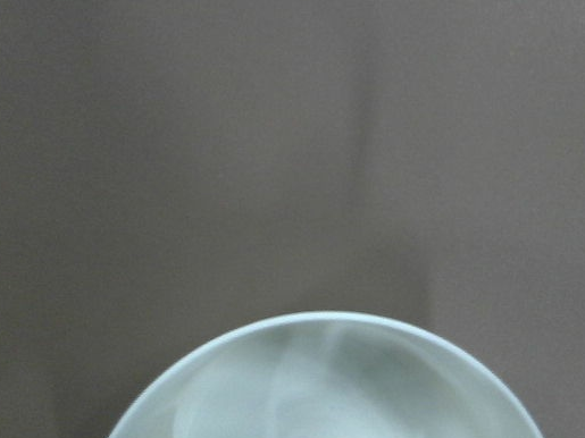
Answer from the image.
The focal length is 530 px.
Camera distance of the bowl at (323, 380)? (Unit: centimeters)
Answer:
17.0 cm.
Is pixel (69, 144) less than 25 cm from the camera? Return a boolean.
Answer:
True
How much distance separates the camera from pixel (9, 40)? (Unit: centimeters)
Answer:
16.8 cm.
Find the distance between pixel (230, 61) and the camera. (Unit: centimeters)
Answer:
17.0 cm.
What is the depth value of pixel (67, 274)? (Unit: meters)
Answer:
0.172 m.
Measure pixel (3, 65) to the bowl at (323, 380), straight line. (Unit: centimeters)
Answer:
14.2 cm.
